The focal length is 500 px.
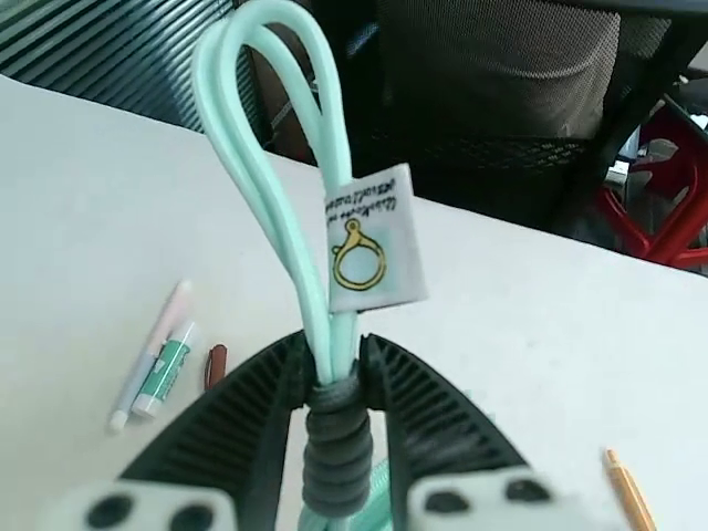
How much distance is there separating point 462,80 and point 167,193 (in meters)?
0.408

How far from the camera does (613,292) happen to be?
0.482m

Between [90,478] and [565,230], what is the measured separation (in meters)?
0.743

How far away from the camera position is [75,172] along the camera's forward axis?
0.529m

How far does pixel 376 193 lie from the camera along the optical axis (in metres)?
0.128

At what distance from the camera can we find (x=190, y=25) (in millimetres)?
1027

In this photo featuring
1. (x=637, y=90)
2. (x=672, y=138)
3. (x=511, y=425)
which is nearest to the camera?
(x=511, y=425)

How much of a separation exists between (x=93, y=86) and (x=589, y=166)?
808mm

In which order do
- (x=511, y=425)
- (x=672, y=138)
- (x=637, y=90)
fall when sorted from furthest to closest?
(x=672, y=138) → (x=637, y=90) → (x=511, y=425)

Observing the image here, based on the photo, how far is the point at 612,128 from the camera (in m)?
0.661

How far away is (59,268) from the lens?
462 millimetres

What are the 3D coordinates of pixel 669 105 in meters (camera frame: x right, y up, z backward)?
(0.714, 0.377, -1.177)

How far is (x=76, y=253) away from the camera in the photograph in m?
0.472

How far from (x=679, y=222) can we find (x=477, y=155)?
2.590ft

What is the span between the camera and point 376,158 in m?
0.770

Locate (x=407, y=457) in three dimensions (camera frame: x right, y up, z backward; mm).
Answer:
(8, -35, -91)

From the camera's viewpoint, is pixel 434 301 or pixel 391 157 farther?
pixel 391 157

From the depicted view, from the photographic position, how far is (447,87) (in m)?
0.694

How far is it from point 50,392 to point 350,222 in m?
0.380

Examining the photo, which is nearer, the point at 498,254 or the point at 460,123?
the point at 498,254

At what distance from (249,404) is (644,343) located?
0.448 m

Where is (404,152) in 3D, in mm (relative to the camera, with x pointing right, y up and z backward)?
(57, 172, -752)

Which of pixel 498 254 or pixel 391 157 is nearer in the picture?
pixel 498 254
